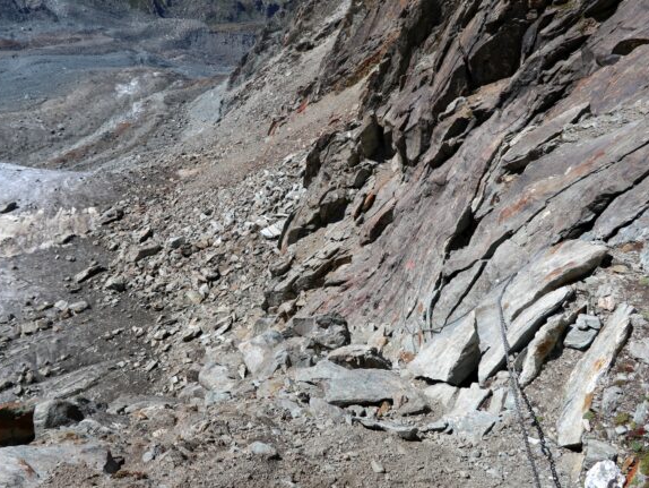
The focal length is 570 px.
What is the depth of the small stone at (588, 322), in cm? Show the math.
Opposite edges: (574, 322), (601, 323)
Physical size: about 26.3 cm
Size in pixels = sqrt((601 - 574)^2 + (323 - 322)^2) = 27 px
Distance = focal length * physical size / size in pixels = 570 * 26.3 / 27 = 555.2 cm
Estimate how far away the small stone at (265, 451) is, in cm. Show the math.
Opposite edges: (247, 446), (279, 454)
Physical size: about 34.4 cm
Size in pixels = sqrt((279 - 247)^2 + (454 - 446)^2) = 33 px
Distance = focal length * physical size / size in pixels = 570 * 34.4 / 33 = 594.2 cm
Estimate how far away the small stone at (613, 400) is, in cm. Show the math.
Opposite edges: (617, 386), (603, 411)
Physical size: about 24.2 cm
Size in pixels = sqrt((617 - 603)^2 + (411 - 386)^2) = 29 px
Distance = focal length * physical size / size in pixels = 570 * 24.2 / 29 = 475.7 cm
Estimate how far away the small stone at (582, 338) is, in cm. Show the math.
Opposite edges: (565, 337), (594, 339)
Physical size: about 28.8 cm
Size in pixels = sqrt((594 - 565)^2 + (339 - 337)^2) = 29 px
Distance = focal length * physical size / size in pixels = 570 * 28.8 / 29 = 566.1 cm
